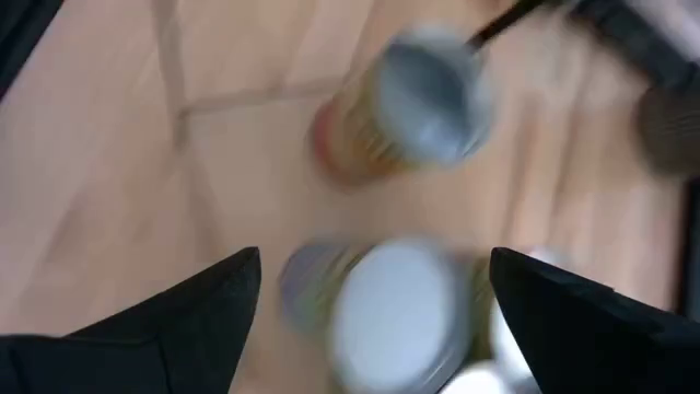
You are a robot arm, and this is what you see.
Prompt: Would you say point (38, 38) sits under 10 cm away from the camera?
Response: no

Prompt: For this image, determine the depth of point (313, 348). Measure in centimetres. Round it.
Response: 24 cm

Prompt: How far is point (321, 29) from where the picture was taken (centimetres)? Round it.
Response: 30 cm

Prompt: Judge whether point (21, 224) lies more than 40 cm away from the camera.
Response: no

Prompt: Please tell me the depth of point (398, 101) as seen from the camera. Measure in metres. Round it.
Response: 0.16 m

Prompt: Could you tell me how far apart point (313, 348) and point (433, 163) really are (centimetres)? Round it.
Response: 15 cm

